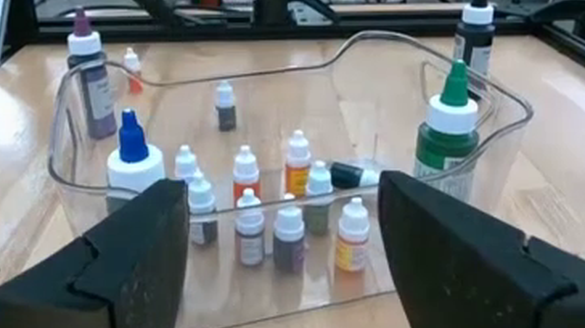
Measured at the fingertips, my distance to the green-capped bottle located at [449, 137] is 21.5 cm.
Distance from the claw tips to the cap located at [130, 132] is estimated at 15.5 cm.
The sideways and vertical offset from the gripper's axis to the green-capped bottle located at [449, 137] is 10.9 cm right and 6.7 cm down.
